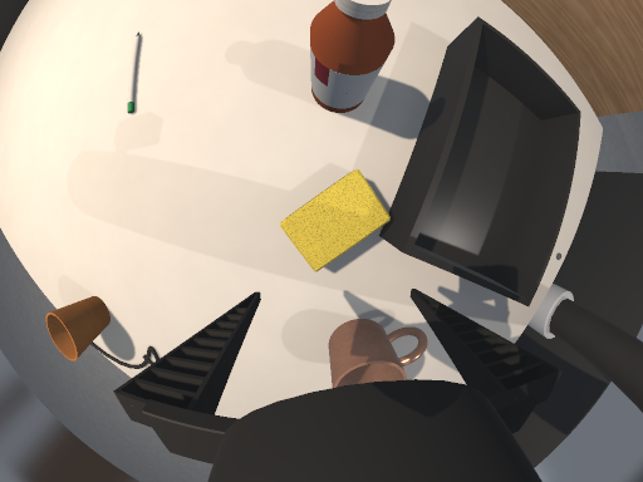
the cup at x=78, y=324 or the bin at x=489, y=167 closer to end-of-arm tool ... The bin
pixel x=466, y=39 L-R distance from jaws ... 13.7 centimetres right
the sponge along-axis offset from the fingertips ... 7.8 centimetres
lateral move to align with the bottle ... 0.7 centimetres right
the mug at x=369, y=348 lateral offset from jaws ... 3.6 centimetres right
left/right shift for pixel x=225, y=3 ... 12.8 centimetres left
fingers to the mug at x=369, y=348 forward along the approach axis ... 5.0 centimetres
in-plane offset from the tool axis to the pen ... 24.4 centimetres left, then 22.5 centimetres up
